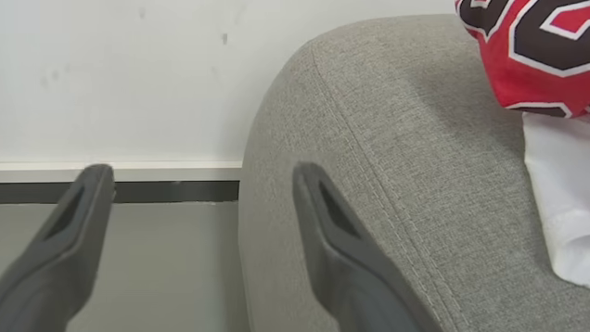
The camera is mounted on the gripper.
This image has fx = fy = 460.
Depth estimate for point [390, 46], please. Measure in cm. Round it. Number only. 31
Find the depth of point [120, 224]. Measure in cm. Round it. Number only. 57
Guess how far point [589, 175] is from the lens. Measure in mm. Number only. 196
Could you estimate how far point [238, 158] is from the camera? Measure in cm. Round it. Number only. 58
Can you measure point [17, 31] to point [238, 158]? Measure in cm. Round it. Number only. 30
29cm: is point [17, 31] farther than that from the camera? yep
